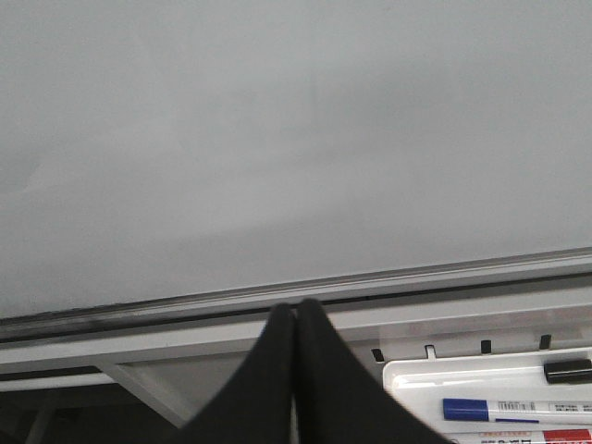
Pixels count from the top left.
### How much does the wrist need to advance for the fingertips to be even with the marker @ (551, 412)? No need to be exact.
14 cm.

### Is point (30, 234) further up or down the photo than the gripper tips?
Up.

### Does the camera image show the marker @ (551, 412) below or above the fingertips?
Below.

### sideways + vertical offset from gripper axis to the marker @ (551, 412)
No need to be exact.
Right 17 cm, down 16 cm.

